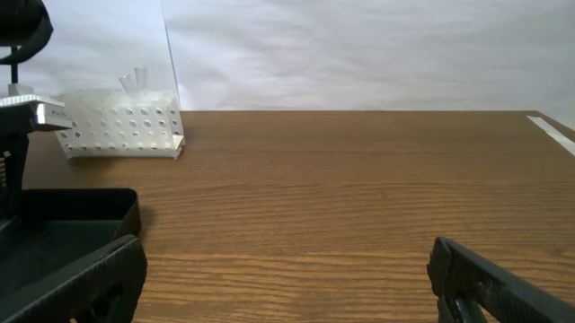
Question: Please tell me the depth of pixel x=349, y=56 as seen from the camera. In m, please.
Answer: approx. 0.57 m

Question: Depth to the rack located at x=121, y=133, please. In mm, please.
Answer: approx. 450 mm

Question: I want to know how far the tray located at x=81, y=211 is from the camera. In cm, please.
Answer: approx. 34 cm

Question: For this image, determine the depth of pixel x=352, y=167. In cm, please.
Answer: approx. 45 cm

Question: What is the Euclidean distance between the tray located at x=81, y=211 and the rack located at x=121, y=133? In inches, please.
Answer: approx. 6 in

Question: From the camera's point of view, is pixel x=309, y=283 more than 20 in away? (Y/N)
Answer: N

